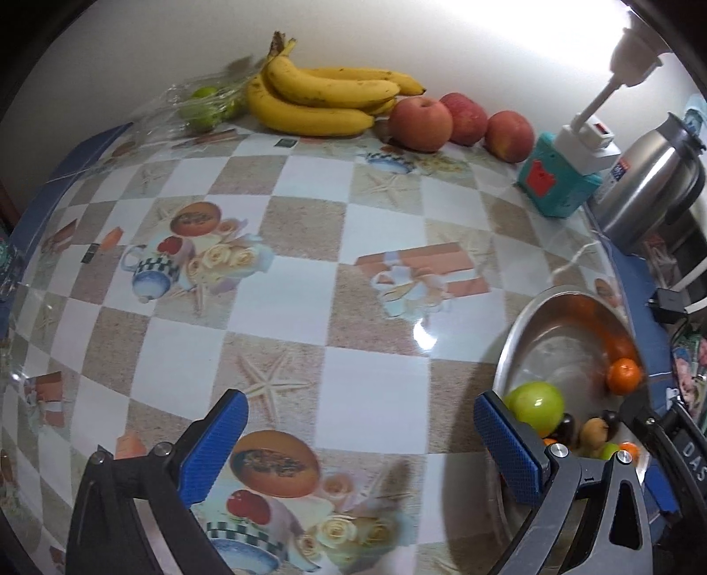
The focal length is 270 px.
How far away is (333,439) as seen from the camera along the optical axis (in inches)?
5.52

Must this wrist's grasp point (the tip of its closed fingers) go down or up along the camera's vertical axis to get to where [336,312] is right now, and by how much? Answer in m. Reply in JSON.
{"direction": "up", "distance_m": 0.034}

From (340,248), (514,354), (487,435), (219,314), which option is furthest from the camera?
(340,248)

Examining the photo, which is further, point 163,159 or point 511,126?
point 511,126

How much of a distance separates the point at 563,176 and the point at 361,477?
332mm

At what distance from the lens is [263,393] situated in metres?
0.146

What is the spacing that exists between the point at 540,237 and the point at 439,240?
0.131 m

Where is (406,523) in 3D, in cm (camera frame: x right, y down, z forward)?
(2.8, 12.4, 12.1)

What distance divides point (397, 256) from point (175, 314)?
0.545 feet

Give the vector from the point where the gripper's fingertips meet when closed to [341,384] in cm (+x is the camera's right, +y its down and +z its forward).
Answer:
(-1.0, 0.8, 2.4)

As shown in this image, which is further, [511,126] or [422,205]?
[511,126]

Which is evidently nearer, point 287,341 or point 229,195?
point 287,341

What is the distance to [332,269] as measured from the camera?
0.610 ft

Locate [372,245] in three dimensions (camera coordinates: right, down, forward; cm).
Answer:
(1.1, -4.9, 19.8)

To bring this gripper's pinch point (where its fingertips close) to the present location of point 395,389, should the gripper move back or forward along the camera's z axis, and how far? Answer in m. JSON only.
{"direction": "forward", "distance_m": 0.026}

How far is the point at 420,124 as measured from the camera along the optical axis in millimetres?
228

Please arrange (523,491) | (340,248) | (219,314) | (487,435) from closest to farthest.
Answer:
(523,491) < (487,435) < (219,314) < (340,248)

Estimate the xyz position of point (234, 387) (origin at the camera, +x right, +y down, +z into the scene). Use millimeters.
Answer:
(-73, 45, 145)

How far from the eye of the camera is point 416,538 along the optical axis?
0.117 m

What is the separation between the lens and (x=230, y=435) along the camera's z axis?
87 mm

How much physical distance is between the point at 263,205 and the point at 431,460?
0.223m

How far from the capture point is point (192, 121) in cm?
23.3

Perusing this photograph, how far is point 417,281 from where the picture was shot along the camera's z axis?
0.190m

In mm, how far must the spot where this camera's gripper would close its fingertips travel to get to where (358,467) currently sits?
53

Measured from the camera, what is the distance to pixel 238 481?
0.398ft

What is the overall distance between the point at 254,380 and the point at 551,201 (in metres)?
0.341

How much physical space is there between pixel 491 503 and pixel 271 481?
12.0 centimetres
